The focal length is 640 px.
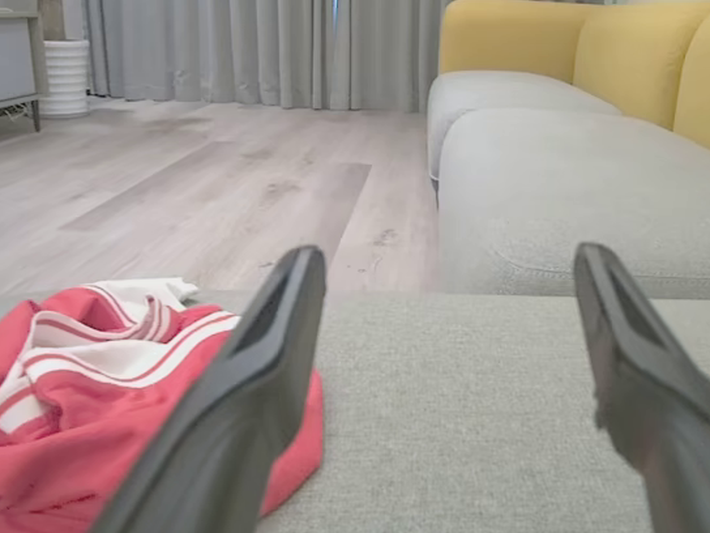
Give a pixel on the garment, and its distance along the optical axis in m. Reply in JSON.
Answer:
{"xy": [1, 448], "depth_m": 0.256}

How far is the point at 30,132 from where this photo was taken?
286.7 cm

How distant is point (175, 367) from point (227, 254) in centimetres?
128.1

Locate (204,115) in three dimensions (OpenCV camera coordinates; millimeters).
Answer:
(-768, -783, 3378)

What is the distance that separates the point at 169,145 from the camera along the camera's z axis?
2709 millimetres

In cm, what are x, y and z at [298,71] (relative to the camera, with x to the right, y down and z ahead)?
(-32.4, -113.5, 370.4)

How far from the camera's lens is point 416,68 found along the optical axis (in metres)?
3.63

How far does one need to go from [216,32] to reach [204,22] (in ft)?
0.26

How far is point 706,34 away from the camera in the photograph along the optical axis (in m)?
1.41

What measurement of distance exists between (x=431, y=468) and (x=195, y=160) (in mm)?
2343

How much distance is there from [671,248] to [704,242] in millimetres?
45

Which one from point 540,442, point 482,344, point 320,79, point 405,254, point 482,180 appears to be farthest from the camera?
point 320,79

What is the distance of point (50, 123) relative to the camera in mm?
3043

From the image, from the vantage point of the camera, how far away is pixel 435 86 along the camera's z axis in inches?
97.92

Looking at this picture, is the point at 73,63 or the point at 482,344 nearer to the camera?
the point at 482,344

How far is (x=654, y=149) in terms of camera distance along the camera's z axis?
1.11m

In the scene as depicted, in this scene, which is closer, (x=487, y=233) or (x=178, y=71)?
(x=487, y=233)

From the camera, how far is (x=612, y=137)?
3.965 ft
